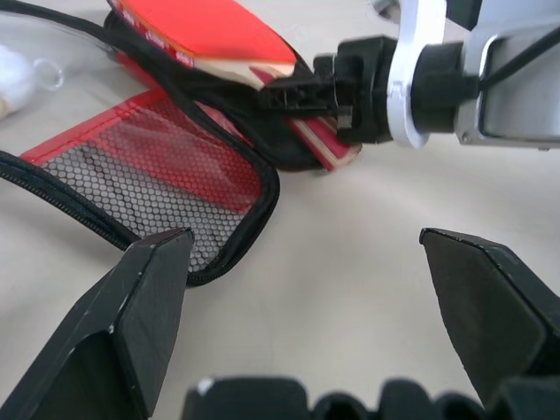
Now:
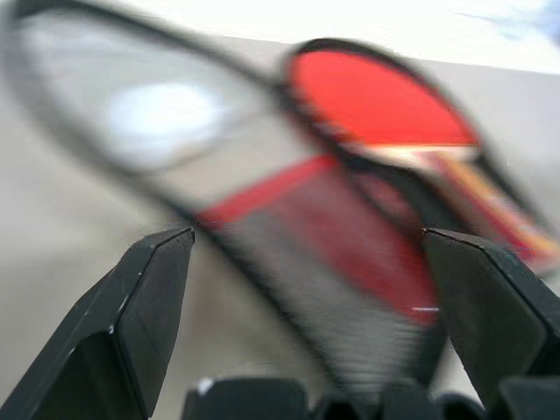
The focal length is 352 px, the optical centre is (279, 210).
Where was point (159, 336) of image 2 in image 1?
on the gripper
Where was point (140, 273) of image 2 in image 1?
on the gripper
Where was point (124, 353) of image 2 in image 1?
on the gripper
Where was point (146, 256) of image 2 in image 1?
on the gripper
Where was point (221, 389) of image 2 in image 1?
on the gripper
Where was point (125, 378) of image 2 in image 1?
on the gripper
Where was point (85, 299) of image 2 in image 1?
on the gripper
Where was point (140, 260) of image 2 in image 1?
on the gripper
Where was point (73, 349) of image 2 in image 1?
on the gripper
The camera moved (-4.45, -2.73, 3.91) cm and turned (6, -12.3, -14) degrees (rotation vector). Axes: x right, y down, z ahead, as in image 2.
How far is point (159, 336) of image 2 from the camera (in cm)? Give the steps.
Same point in image 1: it moves with the camera, so can't triangulate
Estimated depth ≈ 7.6 cm
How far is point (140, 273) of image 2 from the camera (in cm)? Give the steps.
Same point in image 1: it moves with the camera, so can't triangulate
Estimated depth ≈ 6.9 cm
